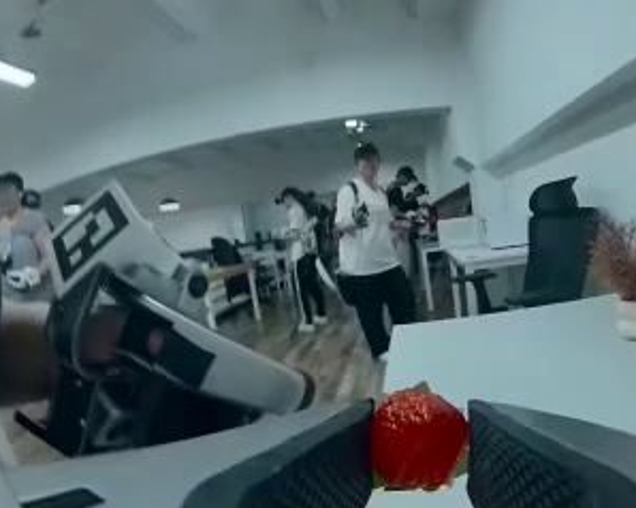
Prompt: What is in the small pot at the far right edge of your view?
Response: It is a plant with reddish-brown, spiky foliage.

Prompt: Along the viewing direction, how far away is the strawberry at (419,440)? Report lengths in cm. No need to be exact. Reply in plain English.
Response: Roughly 10cm.

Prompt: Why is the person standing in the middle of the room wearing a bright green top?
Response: Their top is white, not green.

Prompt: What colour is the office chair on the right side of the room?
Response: The office chair is black.

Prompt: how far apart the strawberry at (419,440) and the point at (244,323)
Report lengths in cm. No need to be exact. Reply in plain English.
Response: Somewhere around 425cm.

